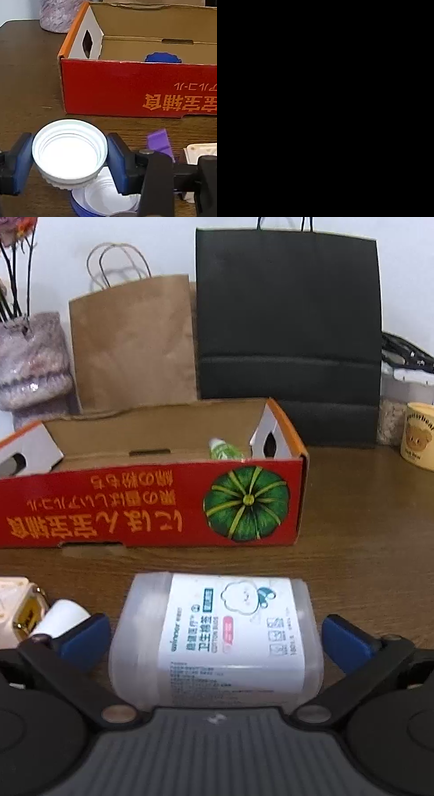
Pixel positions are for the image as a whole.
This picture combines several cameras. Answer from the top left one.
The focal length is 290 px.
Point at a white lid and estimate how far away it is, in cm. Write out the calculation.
Position in the image: (70, 153)
Edges: (32, 147), (106, 161)
Apparent span = √((106 - 32)² + (161 - 147)²) = 75 px
Actual span ≈ 3.6 cm
Depth = focal length × actual span / apparent span = 290 × 3.6 / 75 = 13.9 cm
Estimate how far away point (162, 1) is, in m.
0.530
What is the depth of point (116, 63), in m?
0.281
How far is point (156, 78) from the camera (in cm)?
28.2
